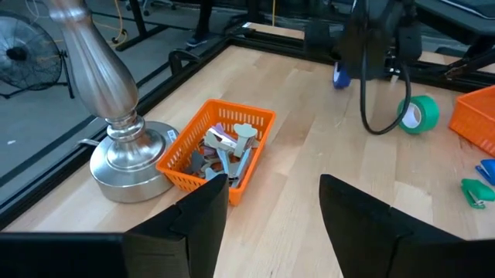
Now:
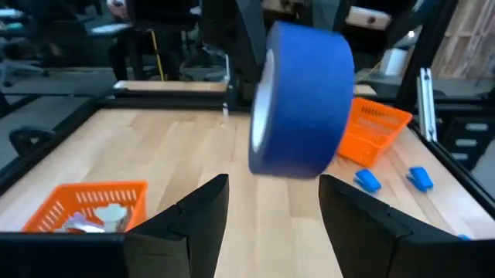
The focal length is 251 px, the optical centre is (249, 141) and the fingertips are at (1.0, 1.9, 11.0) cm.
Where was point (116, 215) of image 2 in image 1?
[249, 133]
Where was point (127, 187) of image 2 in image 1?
[259, 113]
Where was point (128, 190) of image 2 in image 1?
[258, 116]
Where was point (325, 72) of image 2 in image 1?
out of view
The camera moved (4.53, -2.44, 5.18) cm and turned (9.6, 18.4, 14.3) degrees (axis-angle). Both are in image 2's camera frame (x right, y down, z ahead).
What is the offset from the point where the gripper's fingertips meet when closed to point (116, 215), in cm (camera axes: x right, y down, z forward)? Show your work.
In image 1: (249, 133)
Lens distortion: small
With the camera's turn undone = (249, 133) rotated by (-9.6, -18.4, -14.3) degrees = (169, 187)
Disparity in x = 169 - 116 = 53 px
Pixels from centre = 169 - 249 = -80 px
Depth = (focal length * move right - pixels from centre * move ahead) / disparity = (251 * 4.53 - (-80) * 5.18) / 53 = (1137.03 - (-414.4)) / 53 = 1551.43 / 53 = 29.3 cm
Right of the camera: about -15.8 cm
Down from the camera: about 8.7 cm
From the fingertips = (right, down, depth) - fingertips = (-15.8, 8.7, 29.3) - (1.0, 1.9, 11.0) = (-16.8, 6.8, 18.3) cm
Between the fingers? no
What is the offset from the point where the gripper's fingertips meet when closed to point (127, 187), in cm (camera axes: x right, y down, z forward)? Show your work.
In image 1: (259, 113)
Lens distortion: small
With the camera's turn undone = (259, 113) rotated by (-9.6, -18.4, -14.3) degrees = (175, 164)
Disparity in x = 175 - 127 = 48 px
Pixels from centre = 175 - 249 = -74 px
Depth = (focal length * move right - pixels from centre * move ahead) / disparity = (251 * 4.53 - (-74) * 5.18) / 48 = (1137.03 - (-383.32)) / 48 = 1520.35 / 48 = 31.7 cm
Right of the camera: about -15.6 cm
Down from the camera: about 5.8 cm
From the fingertips = (right, down, depth) - fingertips = (-15.6, 5.8, 31.7) - (1.0, 1.9, 11.0) = (-16.6, 3.9, 20.7) cm
Between the fingers? no
